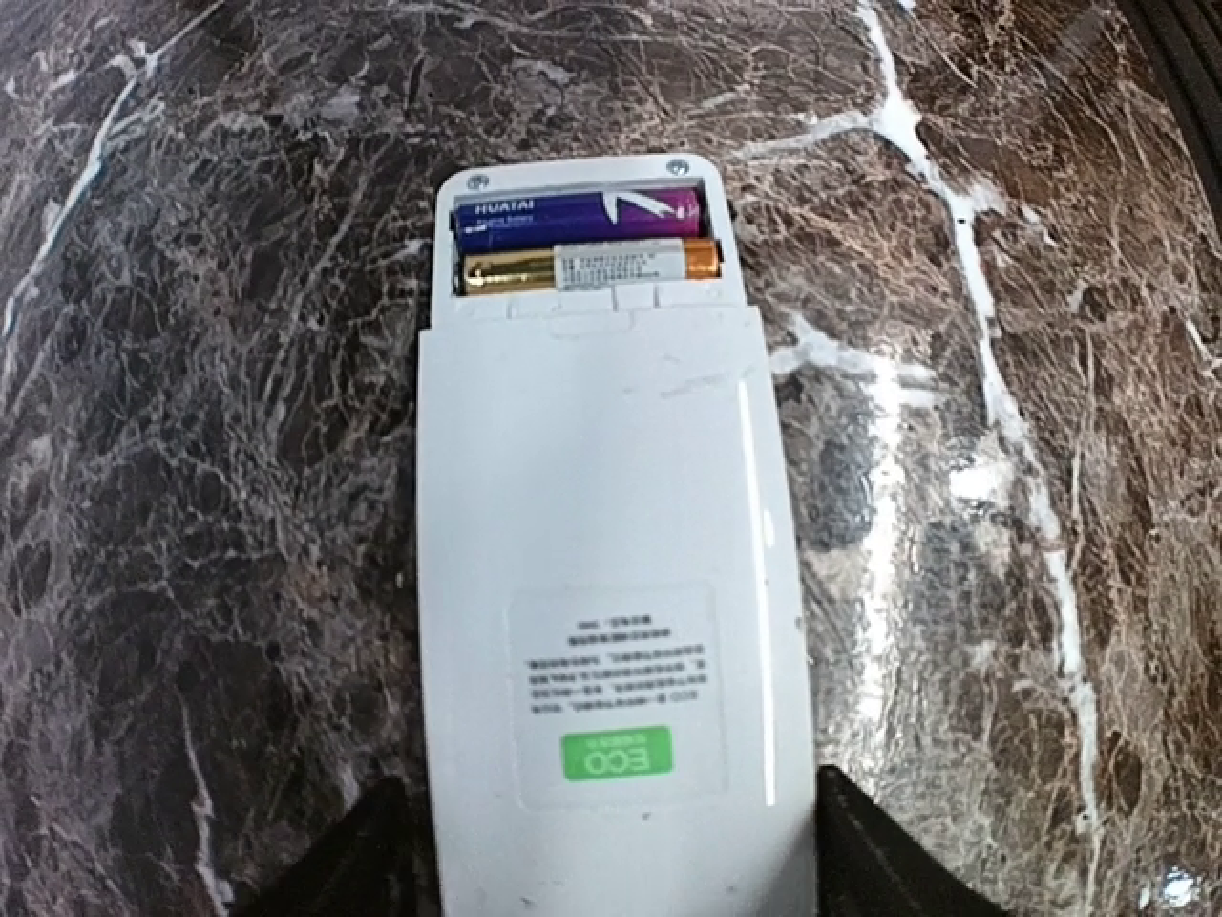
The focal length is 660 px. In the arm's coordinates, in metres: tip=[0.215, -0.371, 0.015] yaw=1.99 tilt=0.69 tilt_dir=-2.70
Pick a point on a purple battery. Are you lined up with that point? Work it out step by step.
Purple battery: pixel (575, 214)
Where the gripper would land if lowered vertically: (610, 808)
Gap right in the image ≈ -0.004 m
Gap up in the image ≈ 0.097 m
Image right, in the arm's axes = (cos(yaw), sin(yaw)) = (cos(1.99), sin(1.99)) = (-0.407, 0.913)
Image up, in the arm's axes = (-sin(yaw), cos(yaw)) = (-0.913, -0.407)
Move = gap right × image right + gap up × image up = -0.004 × (-0.407, 0.913) + 0.097 × (-0.913, -0.407) = (-0.087, -0.043) m
Goal = tip + move = (0.215, -0.371) + (-0.087, -0.043) = (0.128, -0.414) m
Distance to move = √((-0.087)² + (-0.043)²) = 0.097 m
Lined up (within 0.02 m)? 0.097 ≥ 0.02, so no
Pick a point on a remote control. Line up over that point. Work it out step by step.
Remote control: pixel (602, 572)
Where the gripper would land if lowered vertically: (610, 808)
Gap right in the image ≈ 0.000 m
Gap up in the image ≈ 0.036 m
Image right, in the arm's axes = (cos(yaw), sin(yaw)) = (cos(1.99), sin(1.99)) = (-0.407, 0.913)
Image up, in the arm's axes = (-sin(yaw), cos(yaw)) = (-0.913, -0.407)
Move = gap right × image right + gap up × image up = 0.000 × (-0.407, 0.913) + 0.036 × (-0.913, -0.407) = (-0.033, -0.015) m
Goal = tip + move = (0.215, -0.371) + (-0.033, -0.015) = (0.182, -0.386) m
Distance to move = √((-0.033)² + (-0.015)²) = 0.036 m
Lined up already (within 0.02 m)? 0.036 ≥ 0.02, so no
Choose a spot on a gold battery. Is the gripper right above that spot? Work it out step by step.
Gold battery: pixel (583, 266)
Where the gripper would land if lowered vertically: (610, 808)
Gap right in the image ≈ -0.002 m
Gap up in the image ≈ 0.086 m
Image right, in the arm's axes = (cos(yaw), sin(yaw)) = (cos(1.99), sin(1.99)) = (-0.407, 0.913)
Image up, in the arm's axes = (-sin(yaw), cos(yaw)) = (-0.913, -0.407)
Move = gap right × image right + gap up × image up = -0.002 × (-0.407, 0.913) + 0.086 × (-0.913, -0.407) = (-0.078, -0.037) m
Goal = tip + move = (0.215, -0.371) + (-0.078, -0.037) = (0.137, -0.408) m
Distance to move = √((-0.078)² + (-0.037)²) = 0.086 m
Lined up (within 0.02 m)? 0.086 ≥ 0.02, so no
